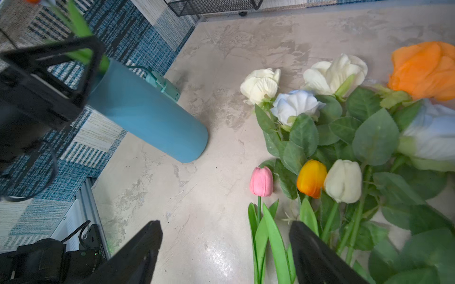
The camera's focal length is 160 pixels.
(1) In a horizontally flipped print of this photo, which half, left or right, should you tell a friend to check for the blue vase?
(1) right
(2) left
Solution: 1
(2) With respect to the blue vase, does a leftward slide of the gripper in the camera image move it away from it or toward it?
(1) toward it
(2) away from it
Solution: 1
